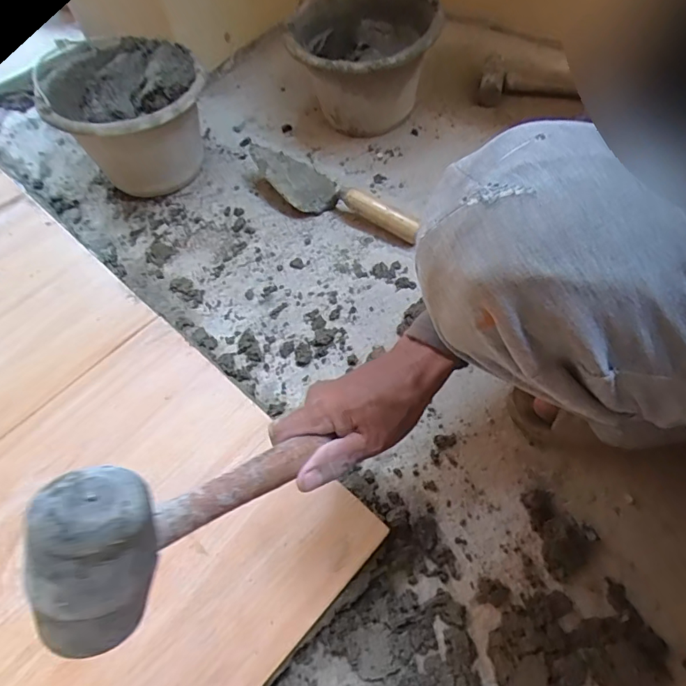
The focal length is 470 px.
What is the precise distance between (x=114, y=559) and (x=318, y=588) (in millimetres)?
273

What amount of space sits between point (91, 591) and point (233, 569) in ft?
0.857

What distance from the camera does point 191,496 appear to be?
0.914ft

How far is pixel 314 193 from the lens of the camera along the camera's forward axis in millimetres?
752

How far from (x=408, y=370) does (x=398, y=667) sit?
271 millimetres

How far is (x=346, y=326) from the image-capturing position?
24.77 inches

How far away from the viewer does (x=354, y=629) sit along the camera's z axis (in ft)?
1.448

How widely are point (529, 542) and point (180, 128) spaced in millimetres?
722

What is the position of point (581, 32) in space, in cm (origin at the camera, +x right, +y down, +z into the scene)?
(35.0, -45.7, 69.7)

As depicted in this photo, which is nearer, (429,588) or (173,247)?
(429,588)

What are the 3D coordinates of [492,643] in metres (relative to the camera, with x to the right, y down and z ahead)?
(0.134, 0.269, 0.423)

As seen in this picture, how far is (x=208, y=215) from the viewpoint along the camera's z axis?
30.78 inches

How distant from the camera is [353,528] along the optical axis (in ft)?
1.522

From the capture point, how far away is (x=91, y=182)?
87.1 centimetres

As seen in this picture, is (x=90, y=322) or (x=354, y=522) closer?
(x=354, y=522)

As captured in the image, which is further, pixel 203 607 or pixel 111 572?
pixel 203 607

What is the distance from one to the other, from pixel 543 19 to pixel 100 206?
100.7 centimetres

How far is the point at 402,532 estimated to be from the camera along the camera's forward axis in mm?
477

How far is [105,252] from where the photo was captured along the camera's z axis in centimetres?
75.7

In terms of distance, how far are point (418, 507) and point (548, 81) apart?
802 mm

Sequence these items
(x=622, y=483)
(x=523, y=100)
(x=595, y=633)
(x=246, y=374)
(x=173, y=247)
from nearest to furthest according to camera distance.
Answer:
(x=595, y=633) → (x=622, y=483) → (x=246, y=374) → (x=173, y=247) → (x=523, y=100)

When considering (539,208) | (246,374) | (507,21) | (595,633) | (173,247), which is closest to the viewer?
(539,208)

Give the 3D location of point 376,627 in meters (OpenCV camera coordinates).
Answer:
(0.031, 0.262, 0.435)
